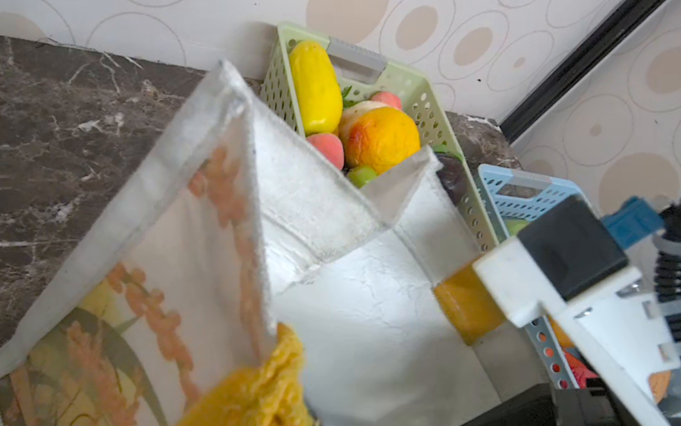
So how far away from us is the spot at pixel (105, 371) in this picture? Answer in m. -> 0.151 meters or so.
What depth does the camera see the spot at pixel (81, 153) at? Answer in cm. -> About 36.6 centimeters.
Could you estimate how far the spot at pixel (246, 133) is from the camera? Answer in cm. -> Roughly 10.5 centimeters.
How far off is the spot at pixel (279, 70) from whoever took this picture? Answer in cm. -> 46.5 centimeters or so.
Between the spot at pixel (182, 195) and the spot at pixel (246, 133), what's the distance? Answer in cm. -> Best guess: 2.9 centimeters.
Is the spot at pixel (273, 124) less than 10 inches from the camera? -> yes
